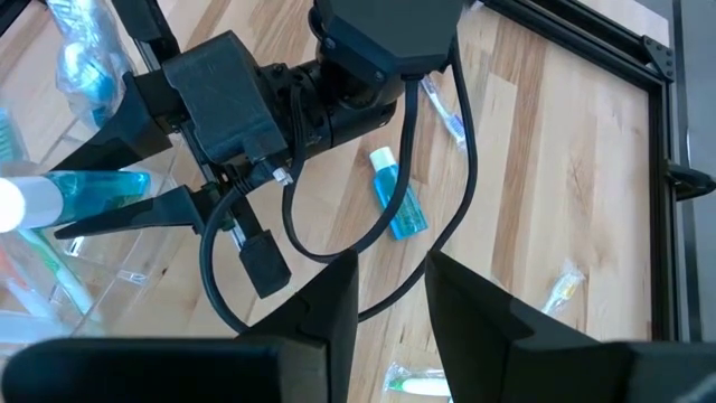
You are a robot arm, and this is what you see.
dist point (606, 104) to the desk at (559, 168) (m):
0.153
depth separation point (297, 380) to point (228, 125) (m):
0.108
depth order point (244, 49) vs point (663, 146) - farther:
point (663, 146)
